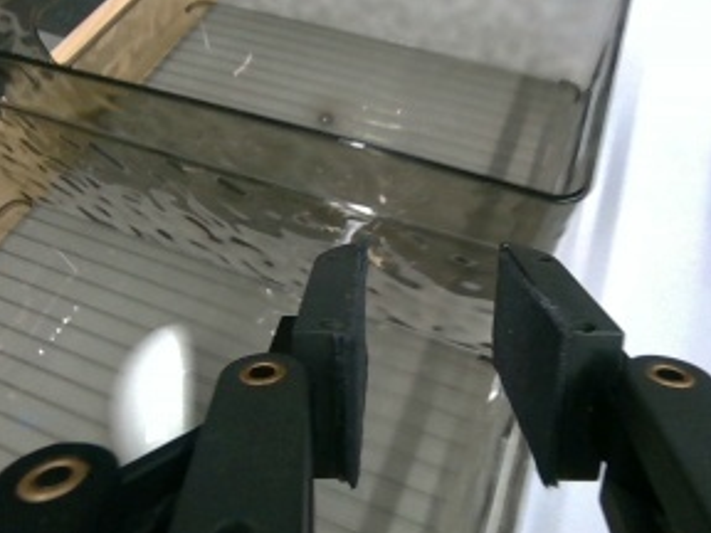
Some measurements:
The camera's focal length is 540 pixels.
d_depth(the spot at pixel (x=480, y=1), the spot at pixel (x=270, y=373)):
8.2 inches
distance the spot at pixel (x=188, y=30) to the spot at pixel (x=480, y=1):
7.1 inches
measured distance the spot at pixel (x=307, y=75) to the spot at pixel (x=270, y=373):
10.6 inches
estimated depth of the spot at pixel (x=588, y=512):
7.4 inches
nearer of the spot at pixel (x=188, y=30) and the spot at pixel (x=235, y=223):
the spot at pixel (x=235, y=223)
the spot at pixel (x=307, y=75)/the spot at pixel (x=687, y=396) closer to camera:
the spot at pixel (x=687, y=396)
